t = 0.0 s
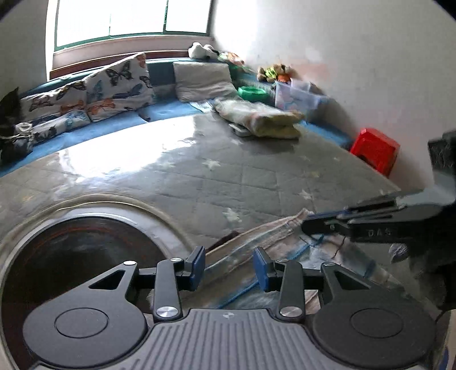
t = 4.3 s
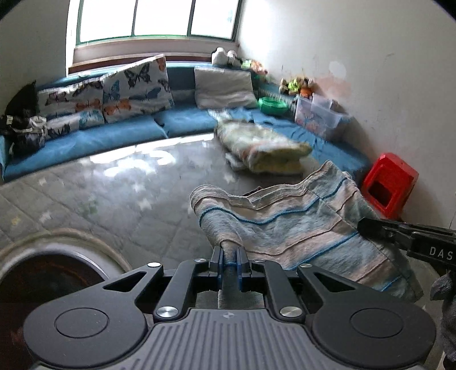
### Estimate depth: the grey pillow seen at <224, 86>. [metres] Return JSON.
{"estimate_m": 1.792}

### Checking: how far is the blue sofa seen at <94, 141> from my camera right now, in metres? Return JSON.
{"estimate_m": 1.067}

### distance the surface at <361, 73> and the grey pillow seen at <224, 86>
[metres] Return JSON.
{"estimate_m": 1.242}

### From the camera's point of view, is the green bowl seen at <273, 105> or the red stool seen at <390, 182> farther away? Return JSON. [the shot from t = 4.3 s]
{"estimate": "green bowl"}

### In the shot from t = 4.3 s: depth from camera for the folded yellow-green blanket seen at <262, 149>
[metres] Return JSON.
{"estimate_m": 0.390}

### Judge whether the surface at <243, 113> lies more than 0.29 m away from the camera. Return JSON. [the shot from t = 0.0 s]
{"estimate": true}

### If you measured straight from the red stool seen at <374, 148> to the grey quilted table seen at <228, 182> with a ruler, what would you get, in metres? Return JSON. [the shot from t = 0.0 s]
{"estimate_m": 1.319}

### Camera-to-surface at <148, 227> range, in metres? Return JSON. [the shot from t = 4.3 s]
{"estimate_m": 0.278}

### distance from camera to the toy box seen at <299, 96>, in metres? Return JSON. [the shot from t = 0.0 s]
{"estimate_m": 1.533}

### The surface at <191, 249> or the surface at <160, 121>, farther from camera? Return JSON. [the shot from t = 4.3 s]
{"estimate": "surface at <160, 121>"}

